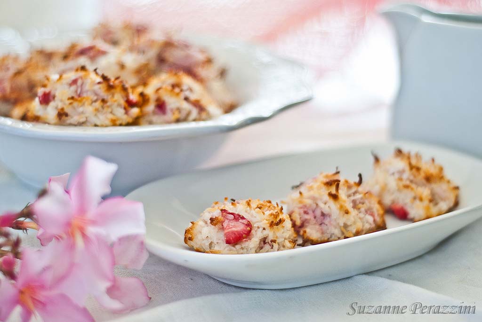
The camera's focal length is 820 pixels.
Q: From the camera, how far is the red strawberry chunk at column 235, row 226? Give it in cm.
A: 32.6 centimetres
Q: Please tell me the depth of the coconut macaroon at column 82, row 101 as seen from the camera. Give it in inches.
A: 14.8 inches
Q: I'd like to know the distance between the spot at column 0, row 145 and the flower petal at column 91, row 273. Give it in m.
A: 0.151 metres
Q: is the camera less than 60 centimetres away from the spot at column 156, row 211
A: yes
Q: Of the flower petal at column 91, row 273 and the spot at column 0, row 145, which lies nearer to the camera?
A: the flower petal at column 91, row 273
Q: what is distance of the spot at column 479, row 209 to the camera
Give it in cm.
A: 34.7 centimetres
